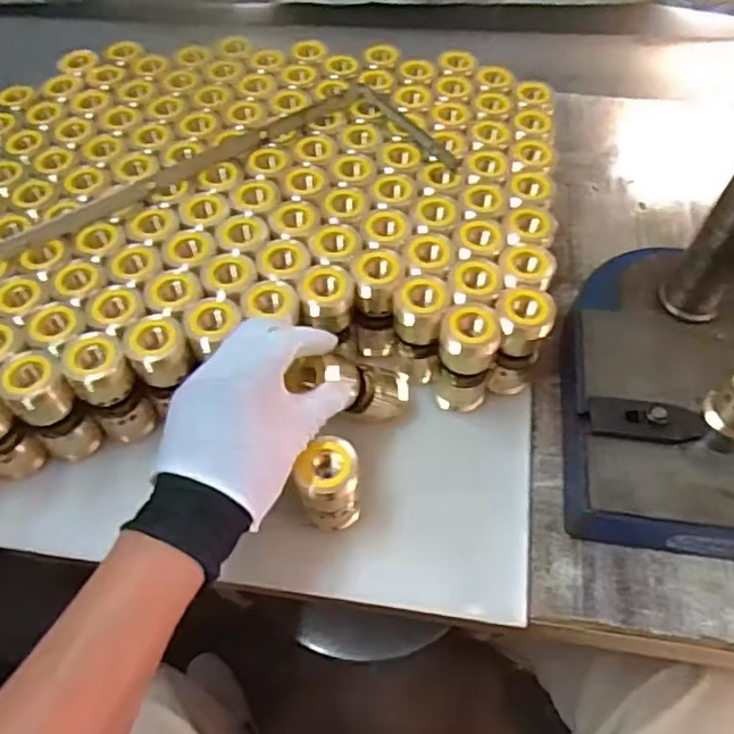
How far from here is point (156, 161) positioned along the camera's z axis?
0.555 meters

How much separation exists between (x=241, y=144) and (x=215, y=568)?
0.365 meters

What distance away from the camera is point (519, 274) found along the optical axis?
0.484m

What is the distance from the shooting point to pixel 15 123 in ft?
1.933

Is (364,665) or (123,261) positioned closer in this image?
(123,261)

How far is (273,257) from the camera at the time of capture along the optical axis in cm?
48.9

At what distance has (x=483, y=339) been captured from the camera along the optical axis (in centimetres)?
44.9

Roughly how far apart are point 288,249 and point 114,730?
1.063ft

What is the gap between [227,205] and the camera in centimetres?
52.0

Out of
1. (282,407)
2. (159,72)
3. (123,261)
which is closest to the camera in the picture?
(282,407)

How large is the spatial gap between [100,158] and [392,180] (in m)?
0.254

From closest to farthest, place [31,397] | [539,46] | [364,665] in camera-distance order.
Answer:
[31,397], [539,46], [364,665]

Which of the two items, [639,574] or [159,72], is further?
[159,72]

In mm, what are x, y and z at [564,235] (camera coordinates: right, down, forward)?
(192, -128, 630)

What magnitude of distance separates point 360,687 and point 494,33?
3.170 feet

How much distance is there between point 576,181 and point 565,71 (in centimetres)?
18.2

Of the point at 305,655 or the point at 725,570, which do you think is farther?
the point at 305,655

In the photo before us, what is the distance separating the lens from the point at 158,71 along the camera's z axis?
0.637m

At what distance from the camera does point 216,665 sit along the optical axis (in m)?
1.079

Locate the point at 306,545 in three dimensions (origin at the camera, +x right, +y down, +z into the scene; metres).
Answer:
(-0.042, 0.123, 0.445)

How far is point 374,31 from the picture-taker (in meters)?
0.752

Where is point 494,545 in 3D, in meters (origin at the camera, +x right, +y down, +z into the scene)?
(0.089, 0.125, 0.451)

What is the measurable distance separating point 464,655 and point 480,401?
72.9 cm
